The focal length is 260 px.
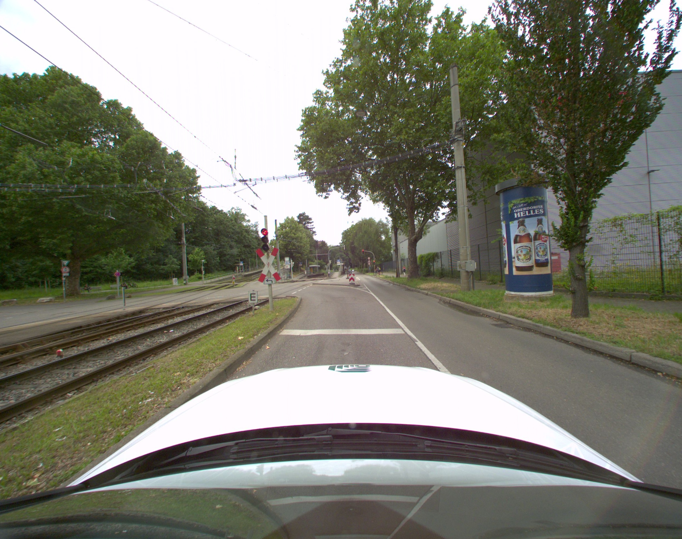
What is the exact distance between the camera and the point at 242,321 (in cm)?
764

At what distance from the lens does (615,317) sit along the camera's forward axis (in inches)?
200

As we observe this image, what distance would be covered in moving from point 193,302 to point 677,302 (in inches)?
814

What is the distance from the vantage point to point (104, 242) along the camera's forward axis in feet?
86.5

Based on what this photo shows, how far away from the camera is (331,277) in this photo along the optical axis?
4896 cm

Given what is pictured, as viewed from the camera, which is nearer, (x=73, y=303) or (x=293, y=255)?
(x=73, y=303)

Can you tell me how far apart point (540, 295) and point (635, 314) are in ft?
8.87

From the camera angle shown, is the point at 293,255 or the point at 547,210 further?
the point at 293,255

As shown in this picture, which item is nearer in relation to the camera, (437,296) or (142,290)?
(437,296)

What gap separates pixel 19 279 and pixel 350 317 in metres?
56.2

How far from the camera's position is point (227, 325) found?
7.33 meters

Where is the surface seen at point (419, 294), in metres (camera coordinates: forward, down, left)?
(15.07, 1.54, -4.36)

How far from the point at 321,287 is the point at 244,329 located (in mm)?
16711

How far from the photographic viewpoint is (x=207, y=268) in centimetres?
6009

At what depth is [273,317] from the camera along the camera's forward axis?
298 inches

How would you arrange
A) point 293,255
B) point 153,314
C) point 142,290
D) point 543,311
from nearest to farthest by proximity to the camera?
point 543,311 → point 153,314 → point 142,290 → point 293,255

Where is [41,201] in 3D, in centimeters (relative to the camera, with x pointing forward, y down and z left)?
(2021, -518, 2410)

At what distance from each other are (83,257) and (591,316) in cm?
4032

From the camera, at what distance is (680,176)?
52.2 feet

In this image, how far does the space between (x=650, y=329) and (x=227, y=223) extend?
75377 millimetres

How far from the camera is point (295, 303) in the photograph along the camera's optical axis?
36.0ft

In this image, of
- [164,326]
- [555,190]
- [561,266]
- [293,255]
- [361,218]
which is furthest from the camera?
[361,218]

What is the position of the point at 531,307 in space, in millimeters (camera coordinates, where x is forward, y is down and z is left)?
(7651, 1158, -5560)
